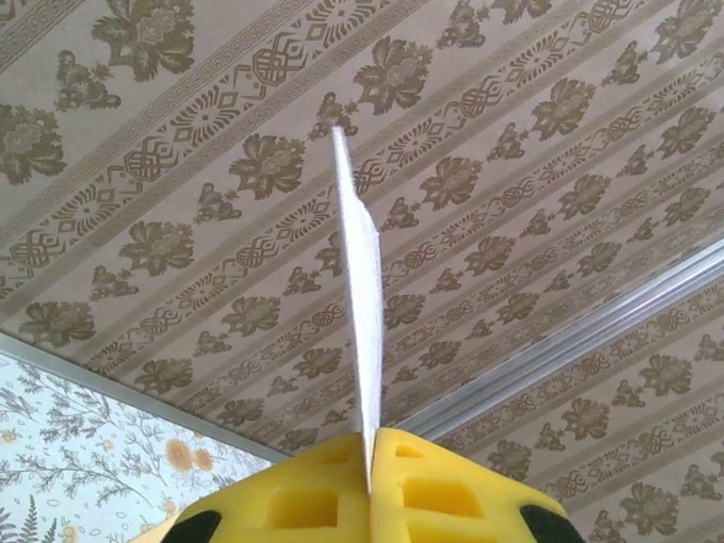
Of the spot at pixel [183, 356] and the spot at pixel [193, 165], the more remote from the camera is the spot at pixel [183, 356].
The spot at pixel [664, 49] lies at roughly 48.4 cm from the camera.
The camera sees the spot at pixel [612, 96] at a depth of 50.5 cm.
